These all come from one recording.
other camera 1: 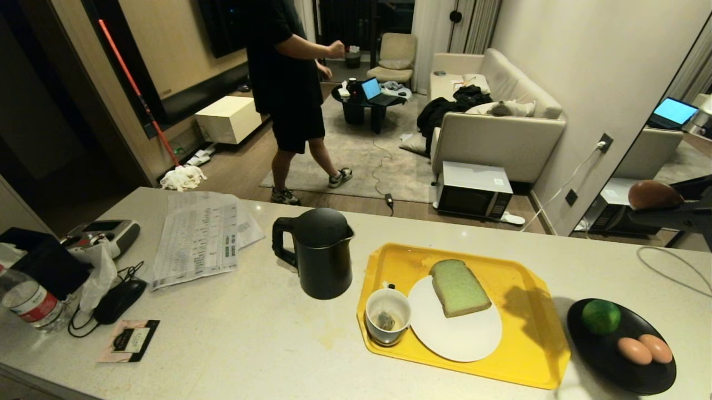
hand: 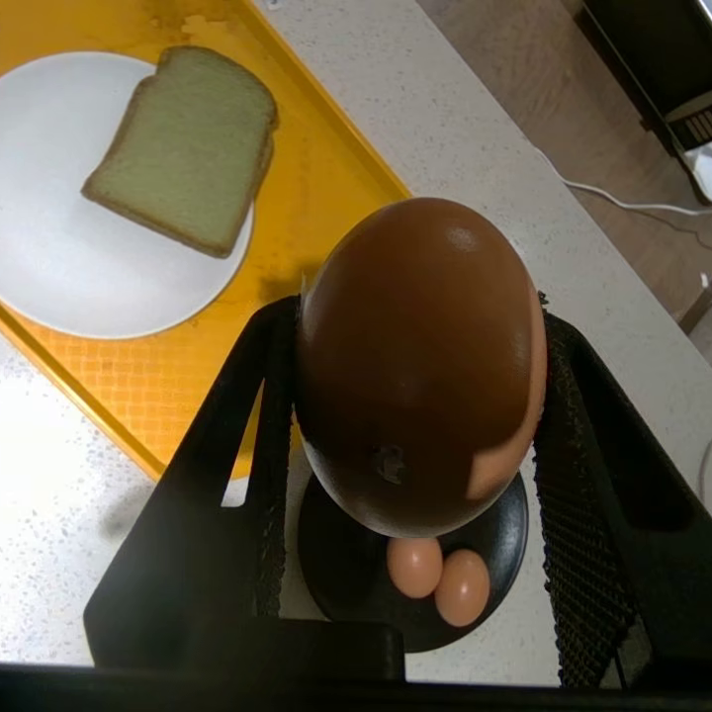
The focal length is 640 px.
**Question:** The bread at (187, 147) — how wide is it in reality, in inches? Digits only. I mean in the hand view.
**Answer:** 4

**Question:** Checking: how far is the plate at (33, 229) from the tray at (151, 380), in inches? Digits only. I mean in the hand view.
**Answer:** 5

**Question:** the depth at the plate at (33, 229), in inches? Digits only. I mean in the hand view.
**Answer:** 17

